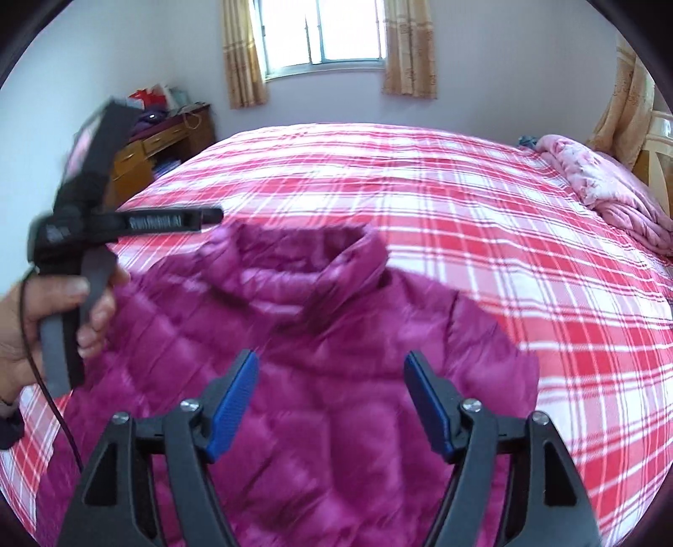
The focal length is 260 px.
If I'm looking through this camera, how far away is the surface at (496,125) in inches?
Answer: It's about 49.2 in away.
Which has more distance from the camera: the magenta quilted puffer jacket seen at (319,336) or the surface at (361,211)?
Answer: The surface at (361,211), I'd say.
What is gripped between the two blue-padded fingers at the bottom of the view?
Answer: Nothing
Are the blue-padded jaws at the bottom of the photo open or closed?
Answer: The jaws are open.
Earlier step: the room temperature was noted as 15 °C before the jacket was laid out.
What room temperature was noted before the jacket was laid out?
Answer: 15 °C
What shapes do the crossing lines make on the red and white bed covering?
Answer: The crossing lines make squares and rectangles.
